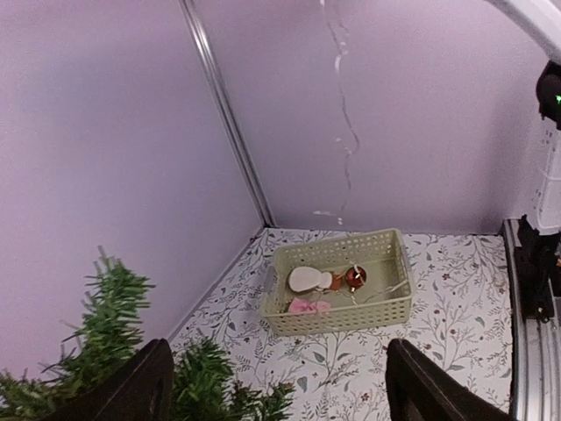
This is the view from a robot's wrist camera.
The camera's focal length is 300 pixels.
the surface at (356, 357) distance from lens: 18.9 inches
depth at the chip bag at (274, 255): not in view
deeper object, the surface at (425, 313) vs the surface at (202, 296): the surface at (202, 296)
